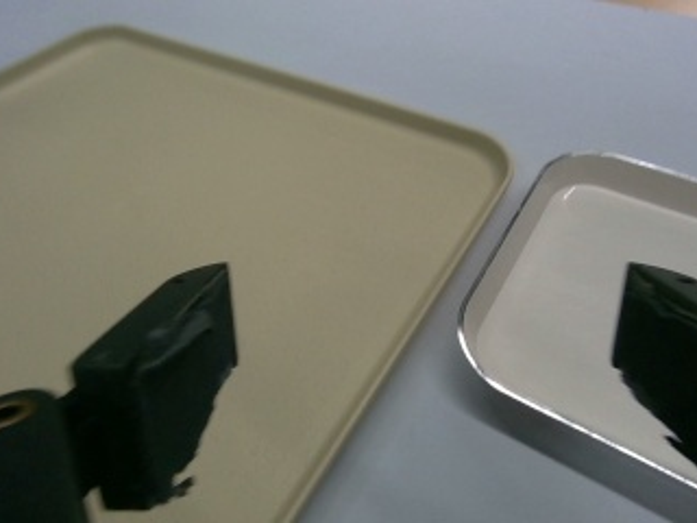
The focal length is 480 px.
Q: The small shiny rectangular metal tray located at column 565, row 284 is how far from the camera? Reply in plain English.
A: Close to 0.213 metres.
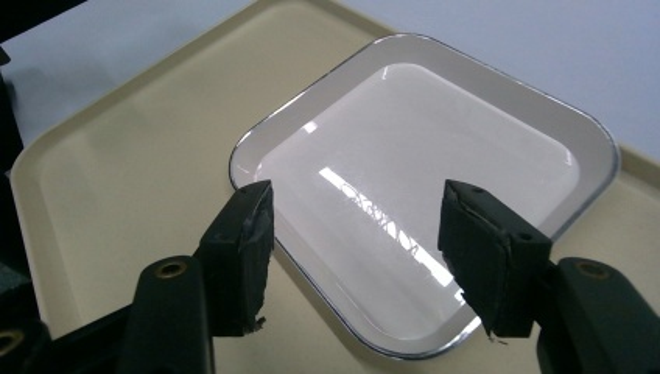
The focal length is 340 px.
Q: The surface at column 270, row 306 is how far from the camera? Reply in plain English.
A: Close to 0.166 metres.
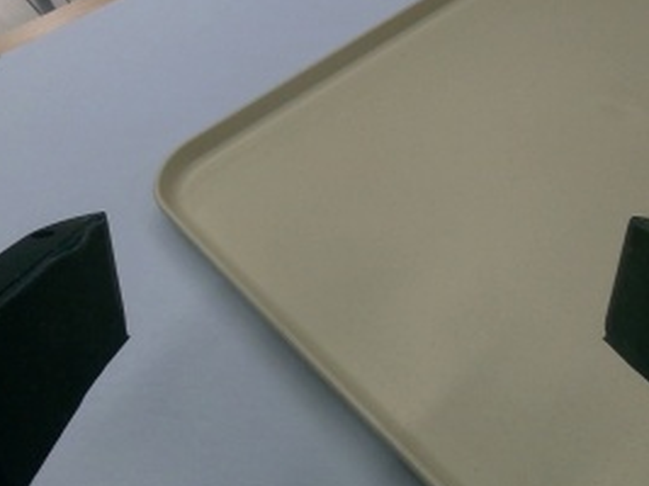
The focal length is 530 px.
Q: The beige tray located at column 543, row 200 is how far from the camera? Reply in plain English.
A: Close to 0.217 metres.
